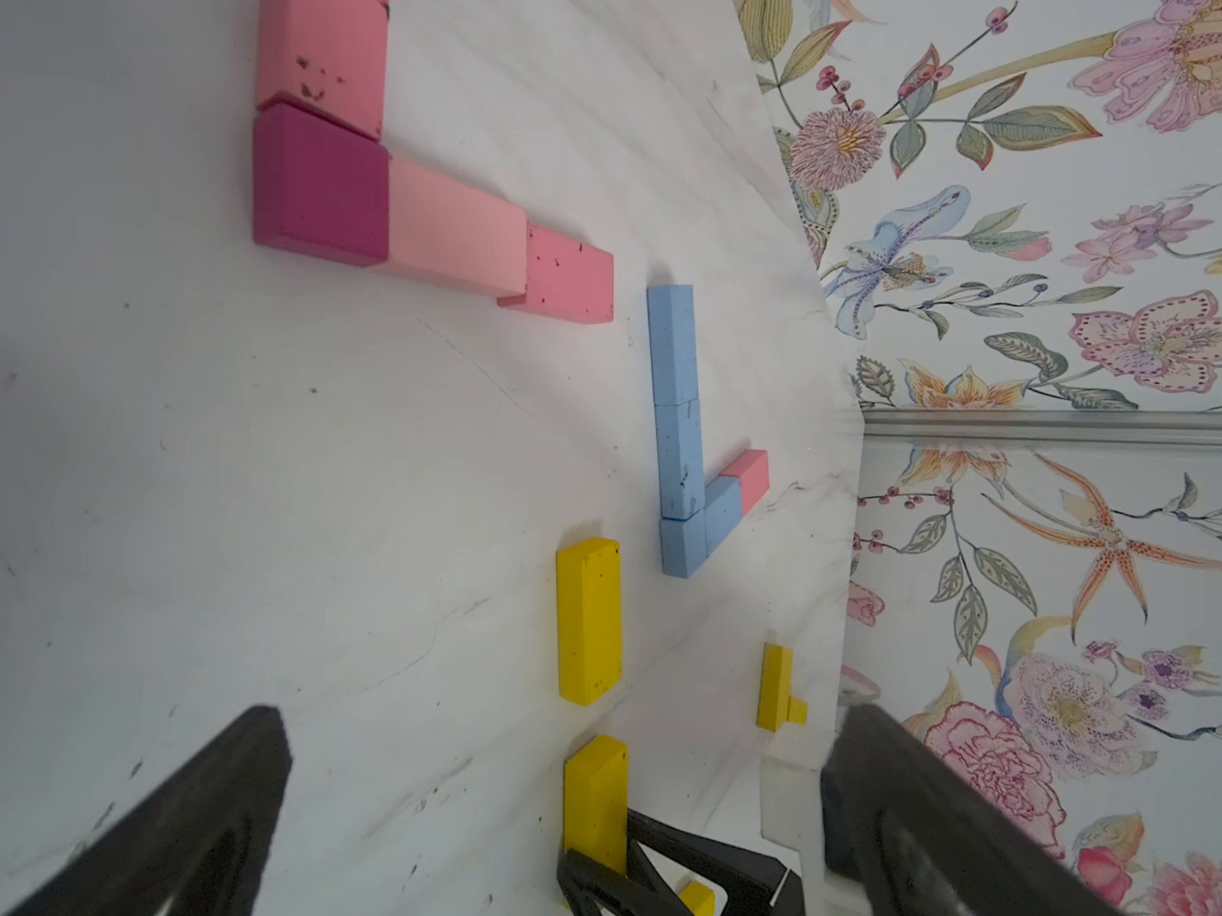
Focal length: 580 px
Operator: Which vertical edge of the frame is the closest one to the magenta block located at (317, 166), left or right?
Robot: left
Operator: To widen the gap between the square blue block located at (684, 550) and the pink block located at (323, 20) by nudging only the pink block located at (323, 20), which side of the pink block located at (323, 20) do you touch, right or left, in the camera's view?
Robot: right
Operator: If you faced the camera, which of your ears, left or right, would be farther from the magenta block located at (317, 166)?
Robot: left
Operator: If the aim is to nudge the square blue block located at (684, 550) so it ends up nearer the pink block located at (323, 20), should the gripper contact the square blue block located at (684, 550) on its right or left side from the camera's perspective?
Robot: right
